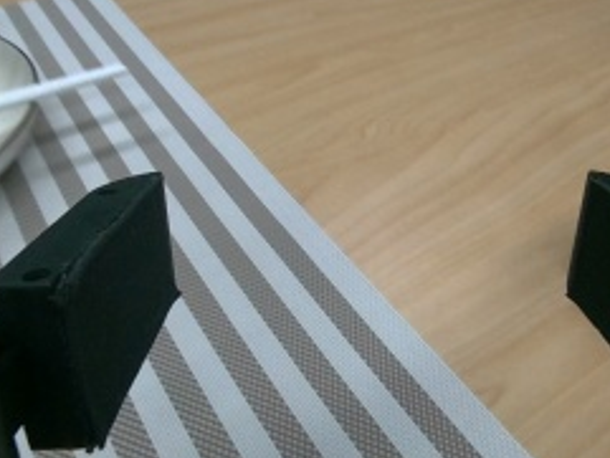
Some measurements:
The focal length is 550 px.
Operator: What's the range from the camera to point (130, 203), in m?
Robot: Point (130, 203) sits 0.092 metres from the camera.
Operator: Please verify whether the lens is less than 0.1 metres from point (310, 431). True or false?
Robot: False
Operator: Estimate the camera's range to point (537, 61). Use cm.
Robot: Point (537, 61) lies at roughly 37.5 centimetres from the camera.
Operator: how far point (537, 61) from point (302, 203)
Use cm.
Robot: The real-world distance between point (537, 61) and point (302, 203) is approximately 22.1 centimetres.
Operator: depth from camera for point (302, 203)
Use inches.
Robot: Point (302, 203) has a depth from the camera of 10.7 inches.
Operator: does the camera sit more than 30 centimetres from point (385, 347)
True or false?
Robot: False
